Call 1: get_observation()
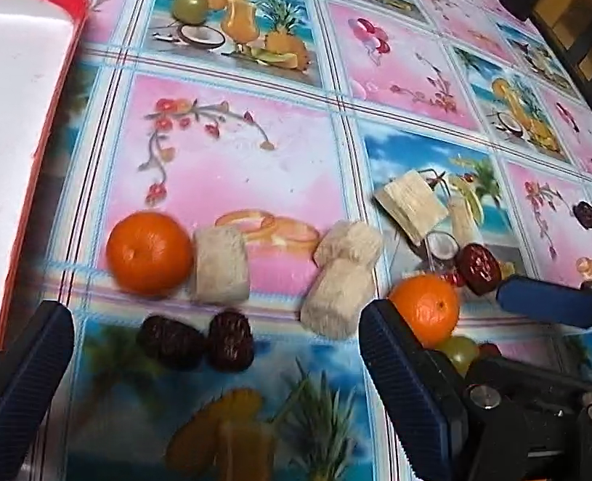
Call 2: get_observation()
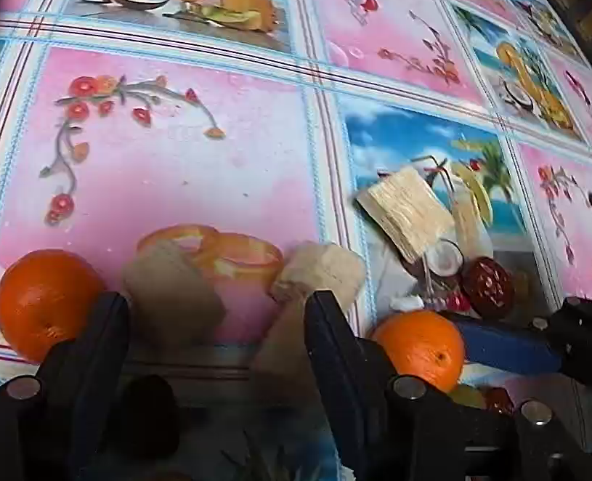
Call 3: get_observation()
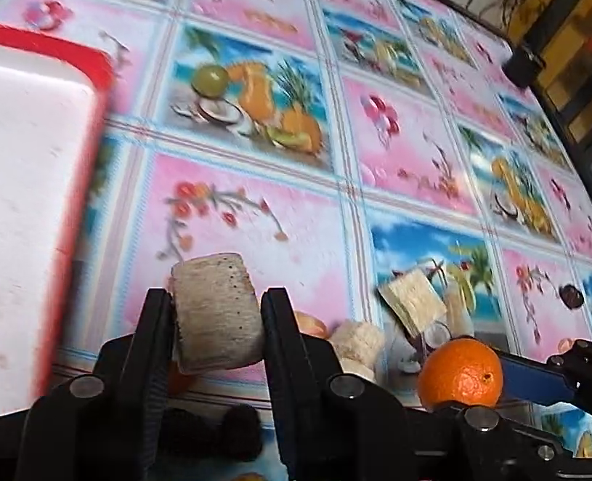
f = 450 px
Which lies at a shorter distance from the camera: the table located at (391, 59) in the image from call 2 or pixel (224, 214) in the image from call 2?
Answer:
Pixel (224, 214) in the image from call 2 is in front.
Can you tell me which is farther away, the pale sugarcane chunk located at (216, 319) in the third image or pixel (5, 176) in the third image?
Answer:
It's pixel (5, 176) in the third image.
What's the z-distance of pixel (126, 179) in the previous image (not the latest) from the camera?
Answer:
Depth: 160 mm.
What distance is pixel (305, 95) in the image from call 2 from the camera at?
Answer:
Approximately 216 mm.
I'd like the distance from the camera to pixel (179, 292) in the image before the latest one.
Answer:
It's roughly 120 mm from the lens.
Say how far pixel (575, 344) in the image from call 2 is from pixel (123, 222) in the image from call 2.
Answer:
That's roughly 182 mm.
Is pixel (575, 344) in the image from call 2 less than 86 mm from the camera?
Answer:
nope
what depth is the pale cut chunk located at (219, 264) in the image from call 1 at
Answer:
About 170 mm from the camera.
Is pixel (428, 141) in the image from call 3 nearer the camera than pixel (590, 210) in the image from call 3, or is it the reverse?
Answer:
Should be pixel (428, 141) in the image from call 3.
